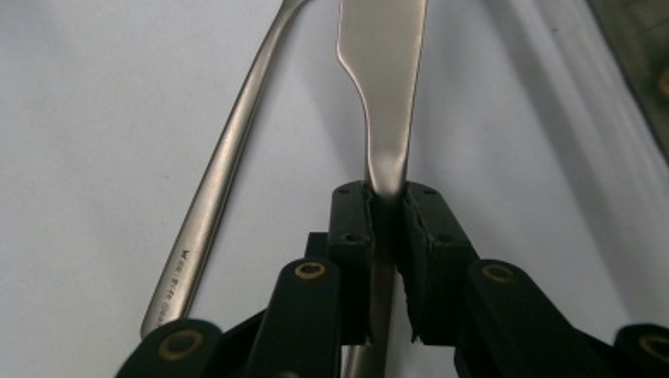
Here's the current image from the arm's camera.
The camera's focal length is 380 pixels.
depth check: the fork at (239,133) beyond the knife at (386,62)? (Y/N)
Y
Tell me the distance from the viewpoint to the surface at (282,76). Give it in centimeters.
About 12.6cm
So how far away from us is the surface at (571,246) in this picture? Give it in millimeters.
About 119mm
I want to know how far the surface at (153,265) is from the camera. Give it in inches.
About 5.2in
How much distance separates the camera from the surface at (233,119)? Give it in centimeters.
About 12.7cm
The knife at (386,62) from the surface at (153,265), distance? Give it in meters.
About 0.104m
